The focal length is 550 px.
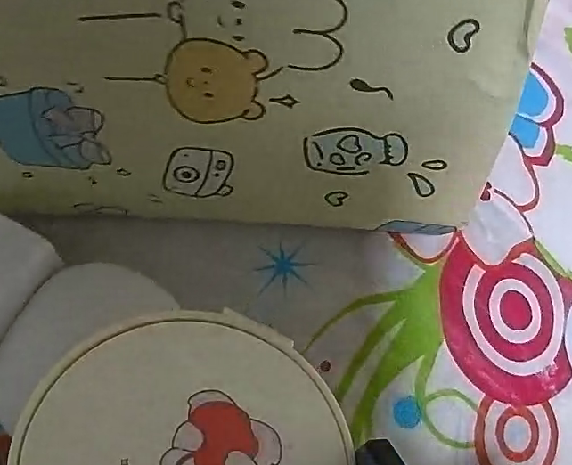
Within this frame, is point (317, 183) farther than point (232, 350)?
Yes

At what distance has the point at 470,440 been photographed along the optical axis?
144 mm

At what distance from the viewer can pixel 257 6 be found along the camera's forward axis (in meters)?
0.089

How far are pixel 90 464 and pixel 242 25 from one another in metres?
0.088

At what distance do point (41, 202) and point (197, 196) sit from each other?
47mm

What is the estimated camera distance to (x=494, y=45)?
0.094 m

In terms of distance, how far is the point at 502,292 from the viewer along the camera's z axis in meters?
0.166

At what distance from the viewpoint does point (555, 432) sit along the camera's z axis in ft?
0.480

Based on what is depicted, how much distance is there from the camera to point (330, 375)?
0.148 meters

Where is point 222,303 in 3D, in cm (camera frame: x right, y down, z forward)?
(-1.8, 2.0, 15.5)

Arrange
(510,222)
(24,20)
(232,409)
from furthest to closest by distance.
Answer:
(510,222) → (232,409) → (24,20)

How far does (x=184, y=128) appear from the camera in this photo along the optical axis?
0.388 ft

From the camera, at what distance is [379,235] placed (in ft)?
0.557

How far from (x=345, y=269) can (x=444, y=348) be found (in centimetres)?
3.8

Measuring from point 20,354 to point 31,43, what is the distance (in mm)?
78

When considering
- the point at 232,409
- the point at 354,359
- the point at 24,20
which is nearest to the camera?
the point at 24,20

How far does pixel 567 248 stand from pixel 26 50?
0.174m

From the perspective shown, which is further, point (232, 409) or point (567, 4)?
point (567, 4)

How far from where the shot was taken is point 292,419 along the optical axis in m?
0.113

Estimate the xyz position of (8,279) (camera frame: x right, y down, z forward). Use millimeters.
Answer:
(-72, 11, 130)

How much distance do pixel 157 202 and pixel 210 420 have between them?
0.214ft

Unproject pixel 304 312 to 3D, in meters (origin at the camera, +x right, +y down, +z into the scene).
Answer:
(0.005, 0.023, 0.156)

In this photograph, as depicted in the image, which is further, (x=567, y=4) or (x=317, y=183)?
(x=567, y=4)
